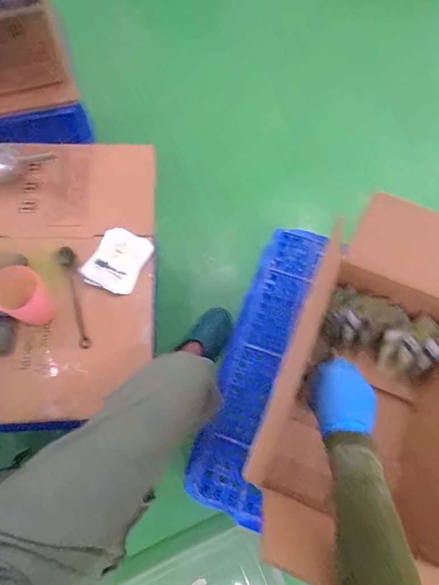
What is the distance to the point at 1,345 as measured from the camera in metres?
0.693

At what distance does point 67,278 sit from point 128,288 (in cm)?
12.1

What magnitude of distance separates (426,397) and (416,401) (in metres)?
0.020

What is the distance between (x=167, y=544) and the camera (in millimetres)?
919

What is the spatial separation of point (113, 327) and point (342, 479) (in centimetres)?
47.1

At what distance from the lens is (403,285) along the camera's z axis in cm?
64.3

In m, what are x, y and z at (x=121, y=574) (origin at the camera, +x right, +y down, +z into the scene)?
(-0.220, 0.632, 0.863)

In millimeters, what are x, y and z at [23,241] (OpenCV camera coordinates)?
(-396, -103, 779)

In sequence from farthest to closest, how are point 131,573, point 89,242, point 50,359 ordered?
point 131,573
point 89,242
point 50,359

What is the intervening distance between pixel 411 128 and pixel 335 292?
5.294 ft

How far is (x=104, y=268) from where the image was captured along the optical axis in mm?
775

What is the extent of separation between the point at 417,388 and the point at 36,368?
67.3 centimetres

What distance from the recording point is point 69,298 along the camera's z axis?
0.747 m

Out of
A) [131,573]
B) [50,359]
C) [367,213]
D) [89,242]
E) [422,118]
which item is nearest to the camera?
[367,213]

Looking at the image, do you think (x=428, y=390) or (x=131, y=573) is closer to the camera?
(x=428, y=390)

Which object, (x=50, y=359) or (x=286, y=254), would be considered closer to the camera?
(x=50, y=359)

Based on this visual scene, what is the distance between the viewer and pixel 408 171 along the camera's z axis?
1.827 m

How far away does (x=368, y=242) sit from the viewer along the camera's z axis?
62.8 centimetres

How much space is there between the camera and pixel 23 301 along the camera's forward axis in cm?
68.0

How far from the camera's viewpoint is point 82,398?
2.193 feet

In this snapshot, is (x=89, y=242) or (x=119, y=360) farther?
(x=89, y=242)

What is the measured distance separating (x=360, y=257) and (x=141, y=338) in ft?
1.354

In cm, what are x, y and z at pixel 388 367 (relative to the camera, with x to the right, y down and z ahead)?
(30.3, 13.5, 69.3)
